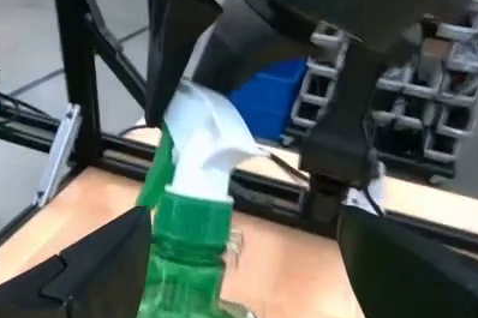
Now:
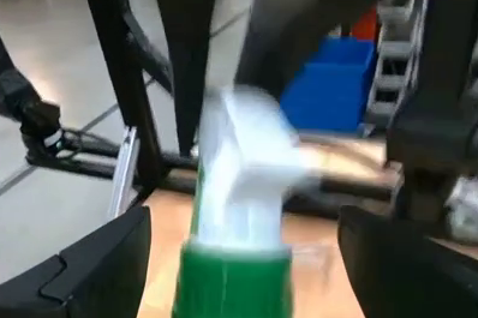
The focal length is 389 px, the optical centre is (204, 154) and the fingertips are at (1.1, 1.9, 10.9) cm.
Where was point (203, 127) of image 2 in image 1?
[174, 113]
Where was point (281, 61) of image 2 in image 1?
[234, 73]
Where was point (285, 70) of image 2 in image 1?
[235, 79]
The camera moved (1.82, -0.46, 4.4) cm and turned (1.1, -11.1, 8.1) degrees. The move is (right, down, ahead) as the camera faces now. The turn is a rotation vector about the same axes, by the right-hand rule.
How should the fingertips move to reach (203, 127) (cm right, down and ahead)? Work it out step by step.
Same point in image 1: (174, 113)
Lens distortion: small
Without the rotation = (174, 113) rotated by (-1.1, 11.1, -8.1) degrees = (244, 120)
Shift in x = 244 − 203 = 41 px
Pixels from centre = 244 − 204 = 40 px
Depth = (focal length × move right − pixels from centre × move ahead) ÷ shift = (389 × 1.82 − 40 × 4.4) ÷ 41 = (707.98 − 176) ÷ 41 = 531.98 ÷ 41 = 13.0 cm
Right of the camera = (x − centre x) × depth ÷ focal length = (203 − 204) × 13.0 ÷ 389 = 0.0 cm
Down from the camera = (y − centre y) × depth ÷ focal length = (127 − 154) × 13.0 ÷ 389 = -0.9 cm
From the fingertips = (right, down, depth) − fingertips = (0.0, -0.9, 13.0) − (1.1, 1.9, 10.9) = (-1.1, -2.8, 2.1) cm
Is that point where the fingertips would close? no
